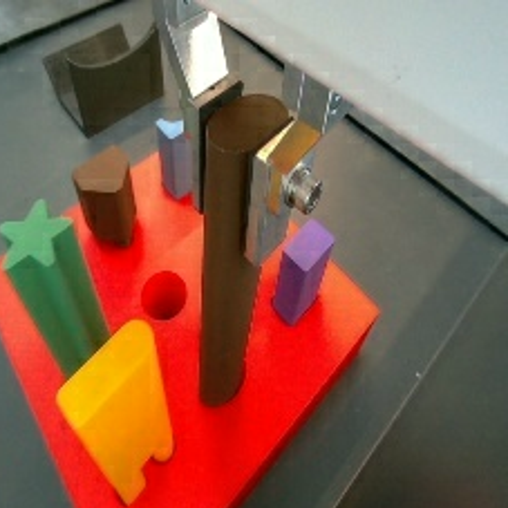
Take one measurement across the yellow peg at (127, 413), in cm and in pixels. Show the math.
Physical span ≈ 4.4 cm
Opposite edges: (84, 443), (164, 389)
Span in pixels = √((164 - 84)² + (443 - 389)²) = 97 px
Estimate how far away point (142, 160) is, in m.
0.423
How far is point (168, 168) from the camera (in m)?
0.305
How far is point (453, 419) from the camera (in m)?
0.219
